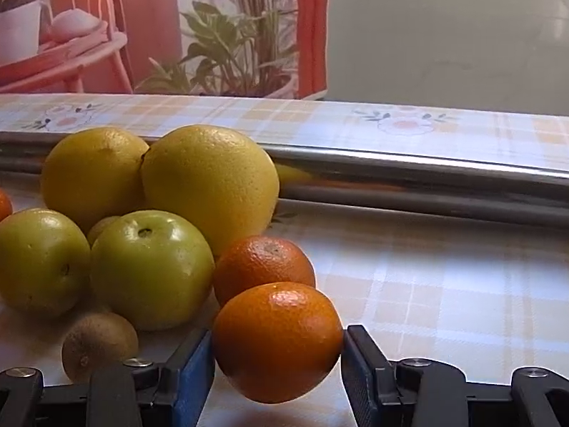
Operator: If x were measured rightward from the left edge, which of the brown kiwi and the image centre would have the higher x, the object or the centre?
Robot: the centre
Operator: Suppose the picture is shown in a mirror. Does the brown kiwi then appear on the left?
Robot: no
